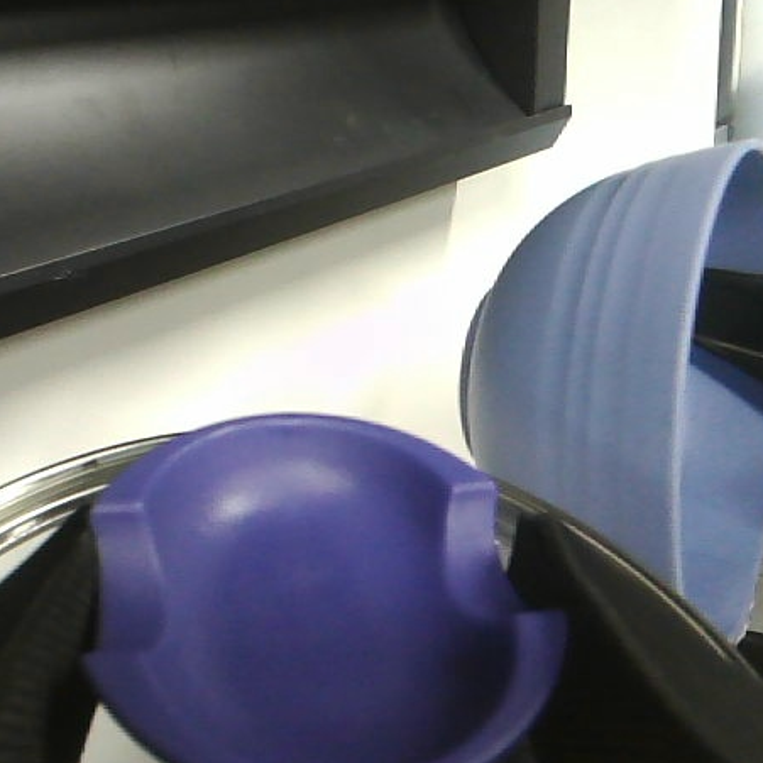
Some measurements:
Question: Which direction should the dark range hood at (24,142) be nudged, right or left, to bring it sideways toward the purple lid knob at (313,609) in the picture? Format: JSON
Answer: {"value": "right"}

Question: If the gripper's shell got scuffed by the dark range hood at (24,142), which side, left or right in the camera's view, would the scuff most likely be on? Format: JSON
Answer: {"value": "left"}

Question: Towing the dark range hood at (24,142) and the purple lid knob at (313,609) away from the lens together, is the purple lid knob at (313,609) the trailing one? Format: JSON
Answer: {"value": "yes"}

